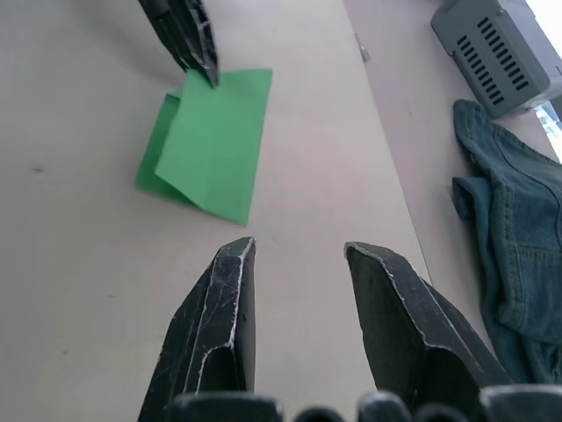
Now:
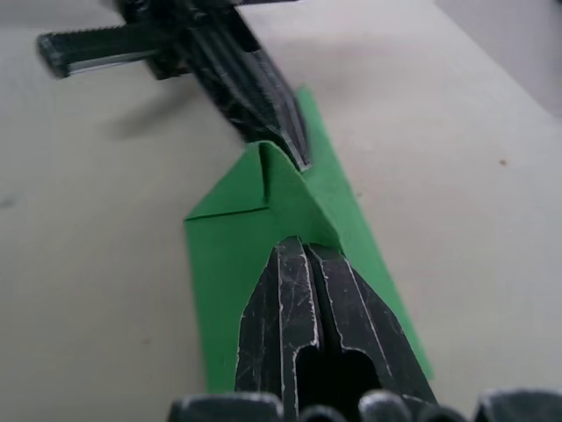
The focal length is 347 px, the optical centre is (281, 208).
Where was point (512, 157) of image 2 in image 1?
[374, 235]
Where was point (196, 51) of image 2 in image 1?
moved
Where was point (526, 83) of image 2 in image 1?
[408, 185]
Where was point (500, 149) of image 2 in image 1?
[370, 228]
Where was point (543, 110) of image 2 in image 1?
[410, 208]
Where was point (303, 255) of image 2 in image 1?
on the gripper
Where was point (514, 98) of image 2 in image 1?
[395, 193]
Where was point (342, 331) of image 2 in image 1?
on the gripper
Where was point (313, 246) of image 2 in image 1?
on the gripper
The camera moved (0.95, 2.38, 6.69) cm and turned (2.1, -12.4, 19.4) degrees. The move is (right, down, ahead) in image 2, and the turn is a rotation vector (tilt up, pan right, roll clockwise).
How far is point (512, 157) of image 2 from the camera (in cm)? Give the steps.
Same point in image 1: (374, 235)
Lens distortion: small
Corrected for the turn = (374, 235) rotated by (-2.1, 12.4, -19.4) degrees = (466, 202)
Disparity in x = 466 − 512 = -46 px
Pixels from centre = 466 − 281 = 185 px
Depth = (focal length × move right − pixels from centre × move ahead) ÷ disparity = (347 × 0.95 − 185 × 6.69) ÷ (-46) = (329.65 − 1237.65) ÷ (-46) = -908 ÷ (-46) = 19.7 cm
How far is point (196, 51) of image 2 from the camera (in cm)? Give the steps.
Same point in image 1: it moved, so can't triangulate
Depth ≈ 13.0 cm
